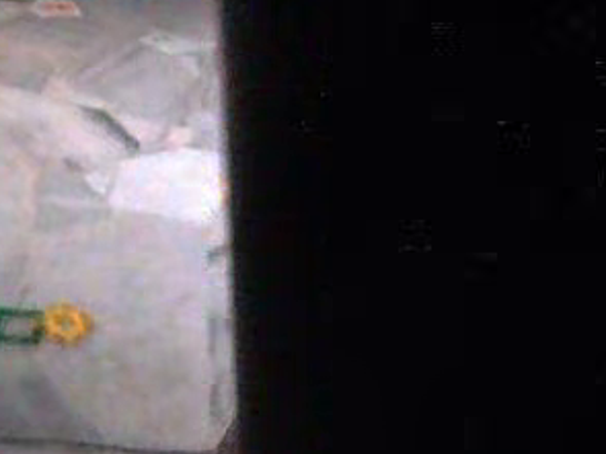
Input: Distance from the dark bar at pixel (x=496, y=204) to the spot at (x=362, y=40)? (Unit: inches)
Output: 0.5 in
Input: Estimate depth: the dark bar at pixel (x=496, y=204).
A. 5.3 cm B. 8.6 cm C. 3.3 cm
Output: A
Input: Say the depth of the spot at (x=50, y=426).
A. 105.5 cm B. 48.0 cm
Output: A
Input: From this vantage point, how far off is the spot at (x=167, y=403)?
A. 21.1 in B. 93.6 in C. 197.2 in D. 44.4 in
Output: D
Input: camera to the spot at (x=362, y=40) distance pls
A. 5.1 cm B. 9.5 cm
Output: A
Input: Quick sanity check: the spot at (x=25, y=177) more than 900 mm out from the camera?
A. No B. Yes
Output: B
